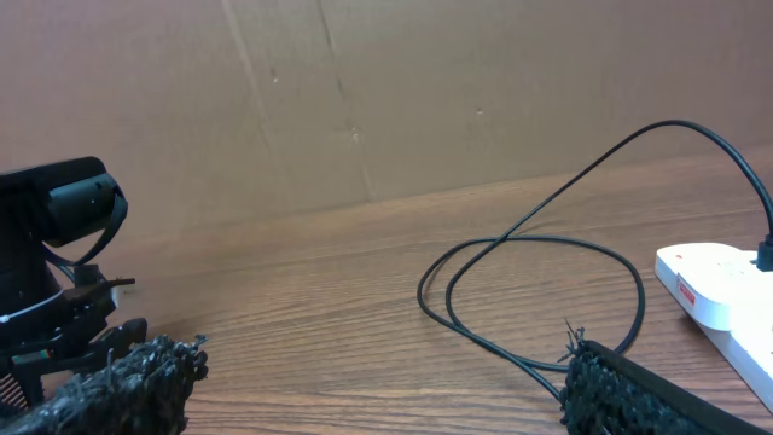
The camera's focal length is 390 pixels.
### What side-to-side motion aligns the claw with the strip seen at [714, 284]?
22.4 cm to the right.

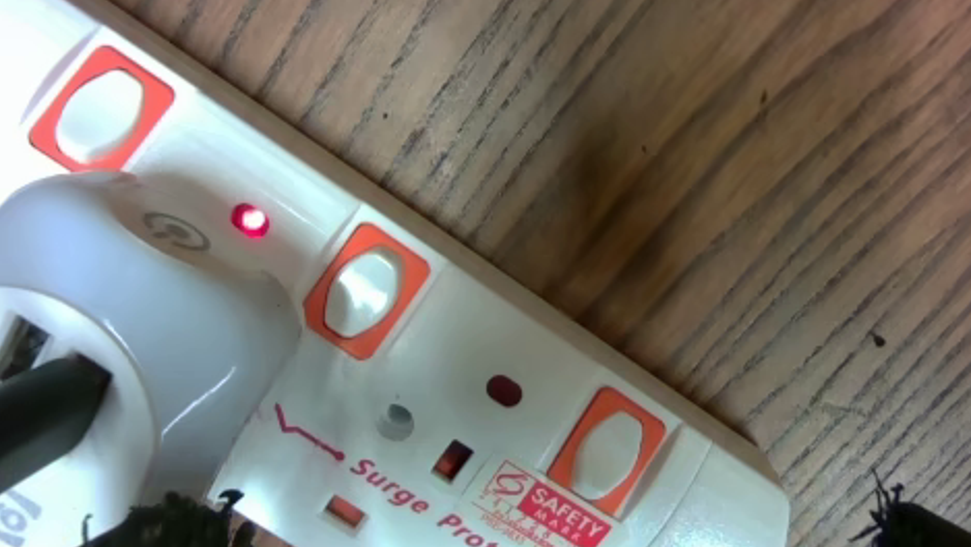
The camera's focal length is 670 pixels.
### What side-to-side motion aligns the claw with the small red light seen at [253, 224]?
5.3 cm to the left.

